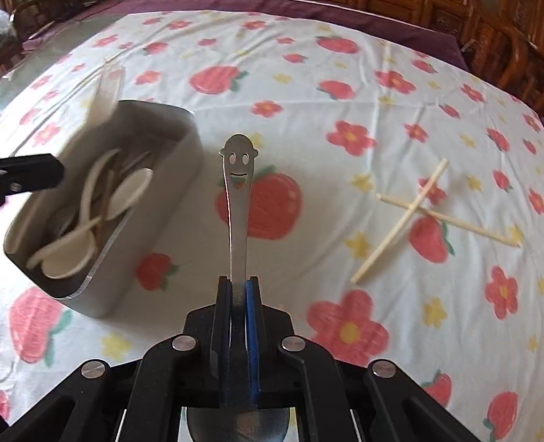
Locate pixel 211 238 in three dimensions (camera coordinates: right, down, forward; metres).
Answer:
(-0.053, 0.015, 0.250)

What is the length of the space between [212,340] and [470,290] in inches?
10.15

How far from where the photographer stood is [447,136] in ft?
1.105

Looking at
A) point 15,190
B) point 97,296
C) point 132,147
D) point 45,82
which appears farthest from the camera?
point 45,82

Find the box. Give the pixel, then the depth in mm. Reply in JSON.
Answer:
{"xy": [168, 189], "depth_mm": 241}

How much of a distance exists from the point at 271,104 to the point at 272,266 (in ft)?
0.706

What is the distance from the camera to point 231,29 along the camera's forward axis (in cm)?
48.6

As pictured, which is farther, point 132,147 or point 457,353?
point 132,147

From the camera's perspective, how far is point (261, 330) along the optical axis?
0.085 metres

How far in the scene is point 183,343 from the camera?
7.6cm

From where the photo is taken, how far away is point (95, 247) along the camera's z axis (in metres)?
0.222

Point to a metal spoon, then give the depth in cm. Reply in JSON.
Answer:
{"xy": [236, 198], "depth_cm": 14.4}

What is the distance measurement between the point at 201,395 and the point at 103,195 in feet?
0.859

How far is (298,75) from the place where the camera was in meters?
0.388

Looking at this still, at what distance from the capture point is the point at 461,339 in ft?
0.669

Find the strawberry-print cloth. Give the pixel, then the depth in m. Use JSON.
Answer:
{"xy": [333, 95], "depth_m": 0.365}

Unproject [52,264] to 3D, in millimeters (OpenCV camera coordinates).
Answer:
(-191, 40, 200)

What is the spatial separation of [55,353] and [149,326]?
9.9 cm

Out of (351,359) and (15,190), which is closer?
(15,190)

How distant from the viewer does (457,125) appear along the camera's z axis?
1.154 ft
